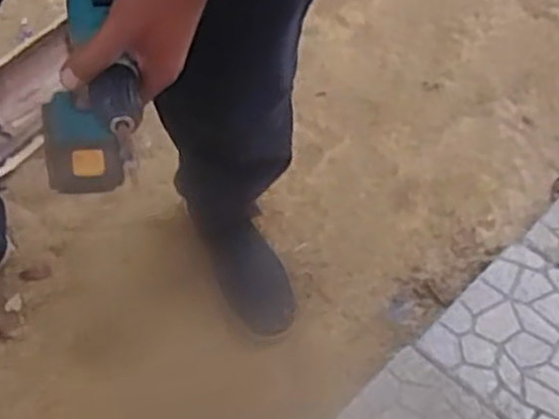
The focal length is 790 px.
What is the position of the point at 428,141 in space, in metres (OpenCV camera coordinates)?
(0.278, -0.134, 1.620)

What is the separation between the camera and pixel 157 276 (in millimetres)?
1237

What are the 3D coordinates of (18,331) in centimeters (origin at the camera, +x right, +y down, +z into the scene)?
(-38.6, 18.5, 114.2)

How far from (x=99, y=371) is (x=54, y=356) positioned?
6.9cm

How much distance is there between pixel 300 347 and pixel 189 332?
0.554ft

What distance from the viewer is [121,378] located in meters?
1.13

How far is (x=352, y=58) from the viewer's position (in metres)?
1.71

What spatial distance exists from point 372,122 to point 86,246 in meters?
0.64

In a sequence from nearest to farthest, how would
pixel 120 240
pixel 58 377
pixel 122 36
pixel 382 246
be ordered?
pixel 122 36 → pixel 58 377 → pixel 120 240 → pixel 382 246

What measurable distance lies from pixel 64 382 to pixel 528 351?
686 millimetres

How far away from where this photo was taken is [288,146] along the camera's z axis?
111.6 cm

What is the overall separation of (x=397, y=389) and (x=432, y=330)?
12.8 centimetres

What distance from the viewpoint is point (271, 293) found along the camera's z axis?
1.29 m

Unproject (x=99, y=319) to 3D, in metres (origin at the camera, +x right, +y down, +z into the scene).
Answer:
(-0.271, 0.168, 1.180)

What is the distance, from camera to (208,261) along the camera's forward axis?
4.177 ft

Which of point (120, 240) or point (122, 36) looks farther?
point (120, 240)

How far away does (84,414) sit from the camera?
1.09m

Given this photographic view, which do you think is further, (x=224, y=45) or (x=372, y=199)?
(x=372, y=199)

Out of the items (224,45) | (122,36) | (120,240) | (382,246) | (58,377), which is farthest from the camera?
(382,246)

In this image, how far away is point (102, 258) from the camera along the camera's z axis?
4.039 feet

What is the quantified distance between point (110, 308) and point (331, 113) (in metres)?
0.62

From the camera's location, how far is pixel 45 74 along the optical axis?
1.38 meters
